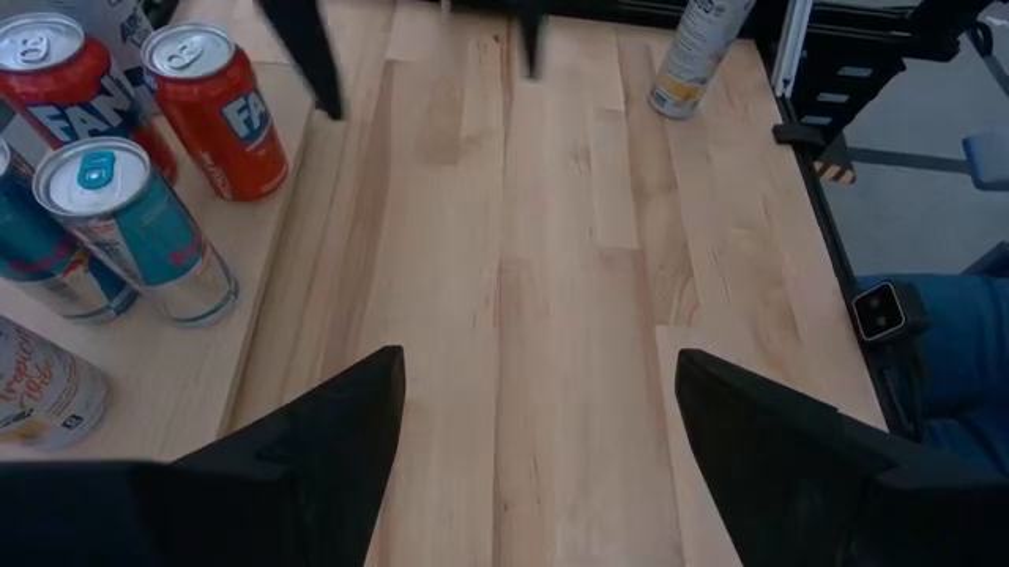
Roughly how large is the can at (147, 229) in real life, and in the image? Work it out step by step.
Physical size ≈ 13.5 cm
Opposite edges: (62, 150), (229, 305)
Apparent size = √((229 - 62)² + (305 - 150)²) = 228 px
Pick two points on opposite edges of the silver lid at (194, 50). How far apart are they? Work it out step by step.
Physical size ≈ 5.6 cm
Opposite edges: (142, 50), (234, 50)
Apparent size = 234 - 142 = 92 px
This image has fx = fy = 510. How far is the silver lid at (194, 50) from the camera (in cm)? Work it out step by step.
Depth = focal length × physical size / apparent size = 510 × 5.6 / 92 = 31.0 cm
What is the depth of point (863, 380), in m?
0.46
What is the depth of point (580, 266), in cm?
47.8
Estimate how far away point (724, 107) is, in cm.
61.3
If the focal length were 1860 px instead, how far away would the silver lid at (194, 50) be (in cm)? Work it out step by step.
Depth = focal length × physical size / apparent size = 1860 × 5.6 / 92 = 113.2 cm
